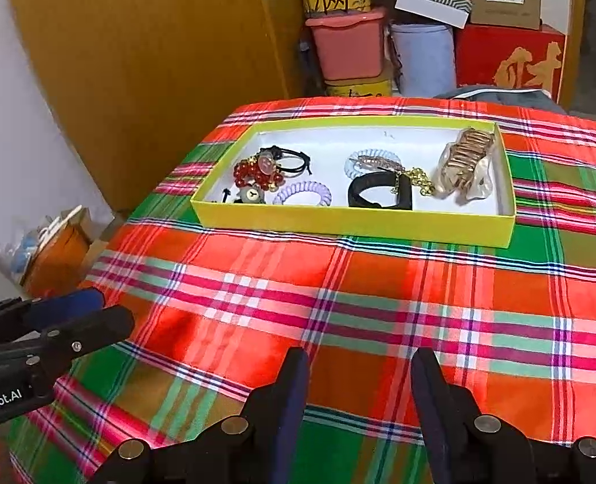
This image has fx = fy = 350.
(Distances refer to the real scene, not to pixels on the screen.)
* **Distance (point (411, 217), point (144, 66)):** 86.9 centimetres
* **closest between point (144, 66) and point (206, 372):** point (206, 372)
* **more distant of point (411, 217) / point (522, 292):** point (411, 217)
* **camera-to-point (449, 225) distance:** 23.8 centimetres
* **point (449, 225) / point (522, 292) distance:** 7.3 centimetres
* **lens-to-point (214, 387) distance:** 21.9 centimetres
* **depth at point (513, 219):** 21.4 centimetres
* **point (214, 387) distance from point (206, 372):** 1.5 centimetres
